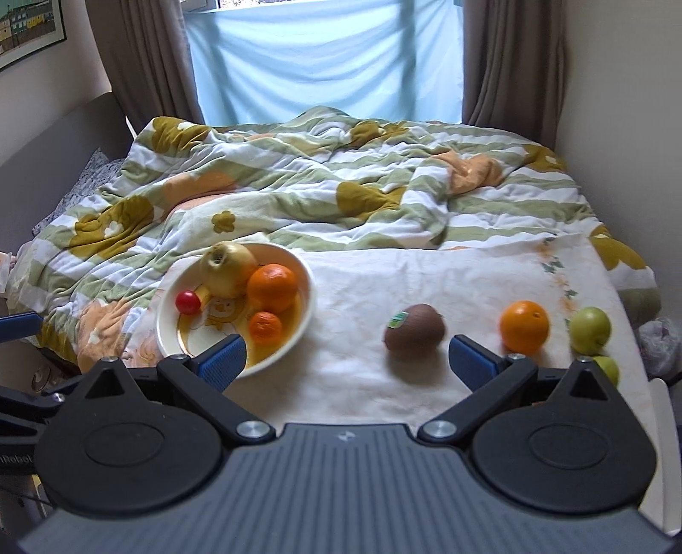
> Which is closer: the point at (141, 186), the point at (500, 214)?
point at (500, 214)
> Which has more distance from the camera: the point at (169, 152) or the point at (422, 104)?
point at (422, 104)
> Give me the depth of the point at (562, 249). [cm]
38
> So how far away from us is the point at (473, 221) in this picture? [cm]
75
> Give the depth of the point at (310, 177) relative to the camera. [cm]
85
